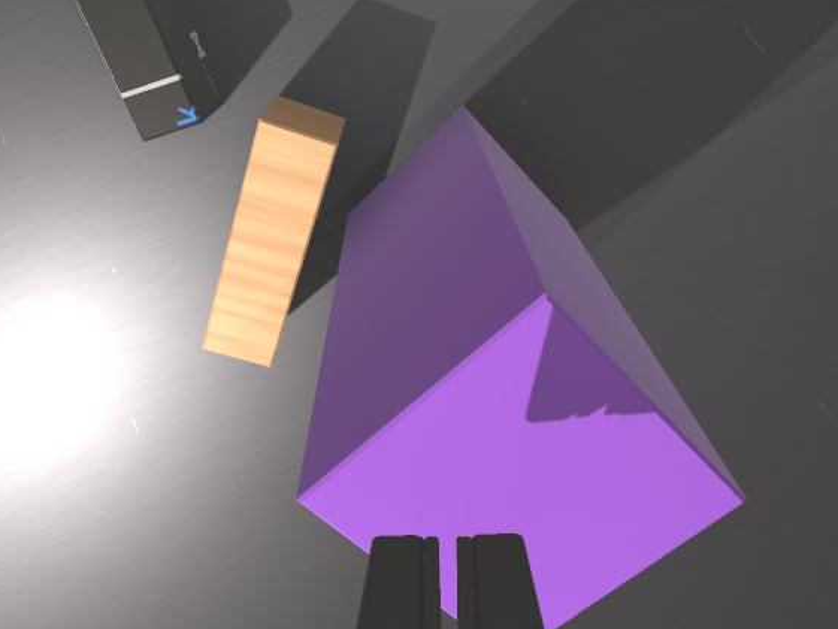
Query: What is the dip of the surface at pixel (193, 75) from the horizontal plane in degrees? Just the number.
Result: 90
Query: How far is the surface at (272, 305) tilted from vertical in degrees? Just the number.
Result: 90
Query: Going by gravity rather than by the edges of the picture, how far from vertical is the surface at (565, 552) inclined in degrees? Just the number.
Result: 90
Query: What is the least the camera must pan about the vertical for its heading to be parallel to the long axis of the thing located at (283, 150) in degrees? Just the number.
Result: 22
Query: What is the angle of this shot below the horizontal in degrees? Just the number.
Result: 64
